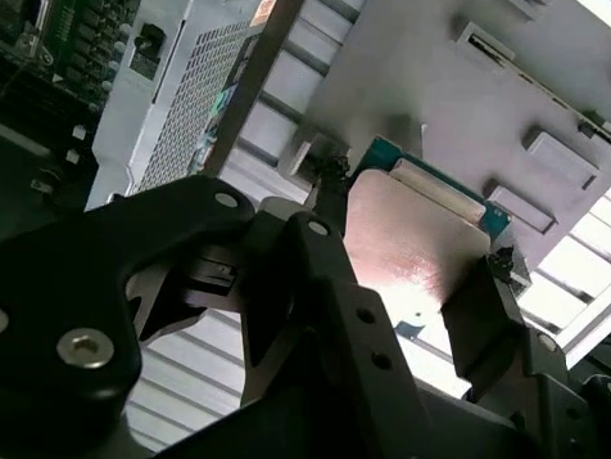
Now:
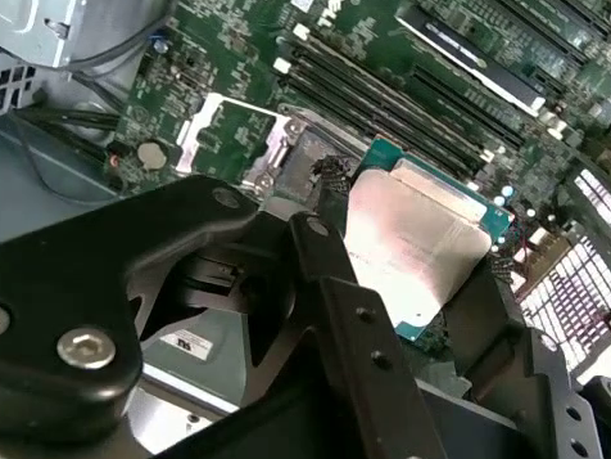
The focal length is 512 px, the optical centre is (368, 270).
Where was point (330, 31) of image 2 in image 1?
out of view
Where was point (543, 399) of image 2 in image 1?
on the gripper
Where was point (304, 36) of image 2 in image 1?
out of view
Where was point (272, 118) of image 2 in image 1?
out of view
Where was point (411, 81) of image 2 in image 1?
out of view
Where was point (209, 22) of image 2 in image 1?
out of view
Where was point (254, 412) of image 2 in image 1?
on the gripper
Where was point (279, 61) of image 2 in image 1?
out of view
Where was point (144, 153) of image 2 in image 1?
out of view
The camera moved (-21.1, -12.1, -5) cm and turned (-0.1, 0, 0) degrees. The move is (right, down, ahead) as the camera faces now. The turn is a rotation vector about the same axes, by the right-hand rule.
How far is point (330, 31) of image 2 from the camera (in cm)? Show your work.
Same point in image 1: out of view, so can't triangulate
Estimated depth ≈ 31.9 cm
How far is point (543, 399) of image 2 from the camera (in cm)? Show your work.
Same point in image 1: it moves with the camera, so can't triangulate
Estimated depth ≈ 9.4 cm
